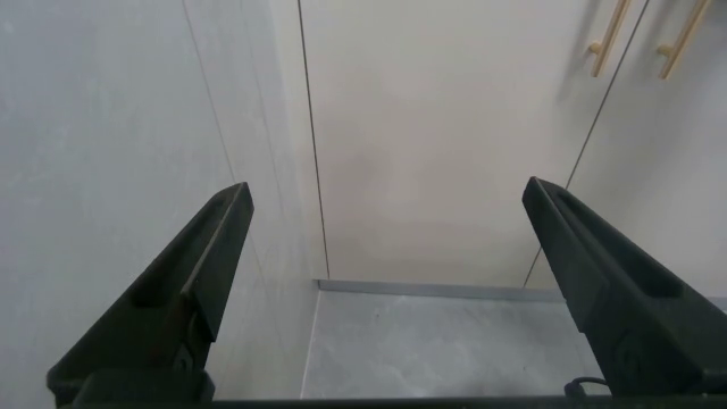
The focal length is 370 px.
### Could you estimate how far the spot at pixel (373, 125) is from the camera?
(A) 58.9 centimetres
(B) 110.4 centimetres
(A)

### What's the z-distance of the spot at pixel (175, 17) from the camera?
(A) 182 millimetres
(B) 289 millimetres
(B)

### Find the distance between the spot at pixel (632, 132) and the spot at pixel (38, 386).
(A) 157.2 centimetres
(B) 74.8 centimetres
(B)

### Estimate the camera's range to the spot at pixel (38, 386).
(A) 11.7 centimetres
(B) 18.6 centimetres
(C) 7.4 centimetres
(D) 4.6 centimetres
(B)

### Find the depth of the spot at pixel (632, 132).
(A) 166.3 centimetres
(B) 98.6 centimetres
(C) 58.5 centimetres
(C)

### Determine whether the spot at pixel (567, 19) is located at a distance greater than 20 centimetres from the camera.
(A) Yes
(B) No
(A)

